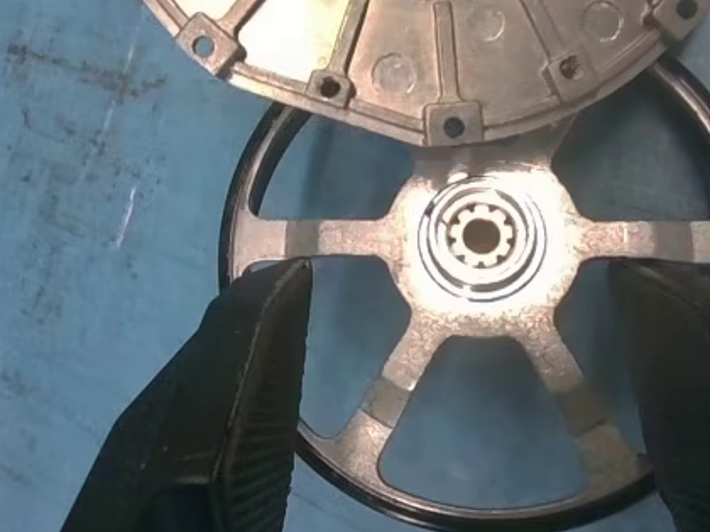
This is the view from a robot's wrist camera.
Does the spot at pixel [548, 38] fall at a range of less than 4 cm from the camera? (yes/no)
No
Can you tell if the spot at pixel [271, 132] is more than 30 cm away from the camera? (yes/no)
No
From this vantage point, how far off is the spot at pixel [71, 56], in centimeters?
I'd say 17.3 cm.
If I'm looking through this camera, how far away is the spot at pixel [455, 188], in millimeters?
Somewhere near 109 mm.
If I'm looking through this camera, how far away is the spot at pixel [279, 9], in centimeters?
About 8.8 cm.
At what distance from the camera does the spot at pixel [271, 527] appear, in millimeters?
Roughly 81 mm from the viewpoint.
